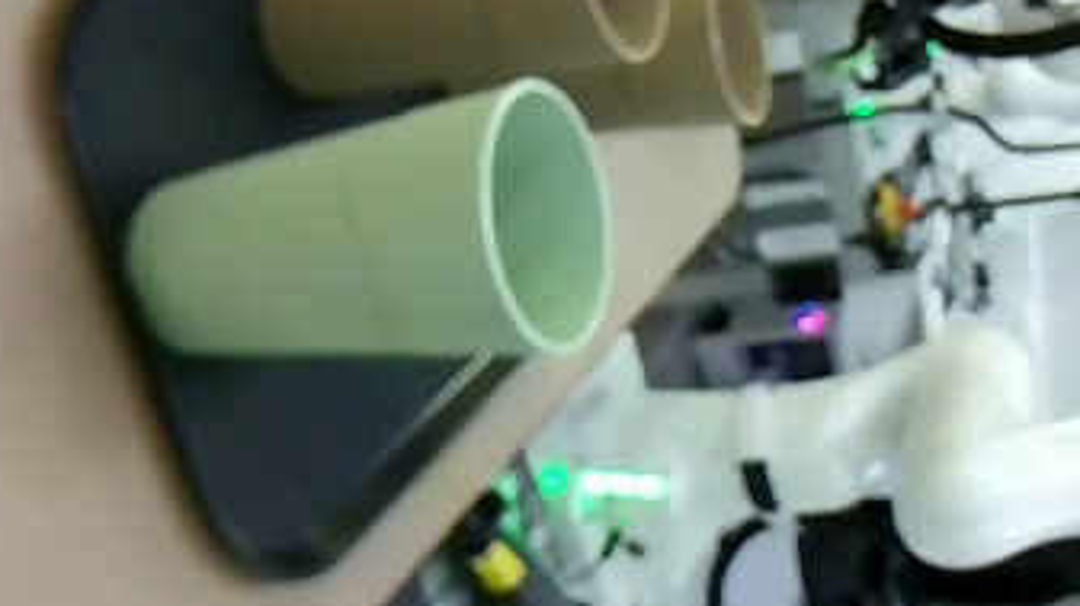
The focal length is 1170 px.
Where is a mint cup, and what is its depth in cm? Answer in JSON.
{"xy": [437, 229], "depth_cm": 33.1}
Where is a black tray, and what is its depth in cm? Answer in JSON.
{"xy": [293, 444], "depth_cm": 47.5}
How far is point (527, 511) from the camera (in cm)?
91.3
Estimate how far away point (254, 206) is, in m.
0.370
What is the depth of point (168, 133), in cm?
42.5
